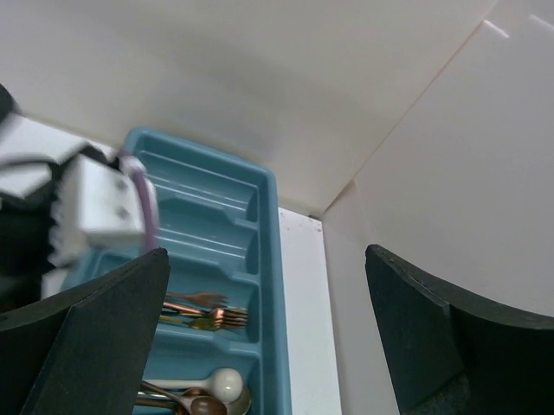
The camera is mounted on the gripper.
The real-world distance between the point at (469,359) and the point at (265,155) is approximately 674 millimeters.
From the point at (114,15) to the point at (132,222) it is 475 millimeters.
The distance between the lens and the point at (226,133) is 685 millimeters.
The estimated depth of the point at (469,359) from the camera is 68 millimeters.
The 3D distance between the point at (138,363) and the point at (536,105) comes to 515 millimeters.
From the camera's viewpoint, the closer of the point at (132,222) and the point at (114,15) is the point at (132,222).
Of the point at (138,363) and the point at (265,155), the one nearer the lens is the point at (138,363).
